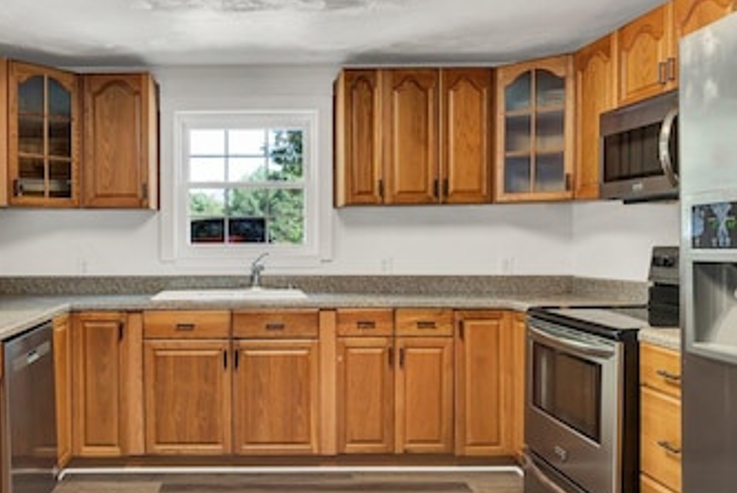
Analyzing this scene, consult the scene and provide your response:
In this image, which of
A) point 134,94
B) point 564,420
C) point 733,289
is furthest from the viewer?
point 134,94

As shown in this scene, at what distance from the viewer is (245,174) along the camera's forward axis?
4010mm

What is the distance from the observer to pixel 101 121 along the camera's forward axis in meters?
3.48

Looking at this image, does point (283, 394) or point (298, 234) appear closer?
point (283, 394)

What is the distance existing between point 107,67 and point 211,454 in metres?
2.33

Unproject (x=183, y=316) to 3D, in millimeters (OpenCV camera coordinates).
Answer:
(-997, 375, 3301)

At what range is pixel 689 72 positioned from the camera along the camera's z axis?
1998mm

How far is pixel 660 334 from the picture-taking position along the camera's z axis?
2.51 meters

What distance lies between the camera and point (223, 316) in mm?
3339

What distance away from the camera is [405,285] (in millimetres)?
4105

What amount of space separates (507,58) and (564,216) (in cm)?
104

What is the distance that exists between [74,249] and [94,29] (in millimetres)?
1456

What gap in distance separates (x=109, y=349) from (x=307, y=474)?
1.24m

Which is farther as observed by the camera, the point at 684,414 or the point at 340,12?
the point at 340,12

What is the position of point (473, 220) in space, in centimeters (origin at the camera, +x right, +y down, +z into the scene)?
(61, -16, 422)

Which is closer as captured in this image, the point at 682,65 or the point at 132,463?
the point at 682,65

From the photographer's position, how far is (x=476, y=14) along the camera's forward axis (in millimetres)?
3122

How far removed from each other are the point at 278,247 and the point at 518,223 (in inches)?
58.8

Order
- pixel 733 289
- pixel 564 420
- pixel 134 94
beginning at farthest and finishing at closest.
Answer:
pixel 134 94 → pixel 564 420 → pixel 733 289

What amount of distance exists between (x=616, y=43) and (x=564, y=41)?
1.44 ft

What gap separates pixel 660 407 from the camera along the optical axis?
2484 mm

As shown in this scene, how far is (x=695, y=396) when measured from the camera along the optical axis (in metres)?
2.01

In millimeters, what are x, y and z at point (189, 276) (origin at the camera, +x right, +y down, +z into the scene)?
(-1131, 190, 3882)
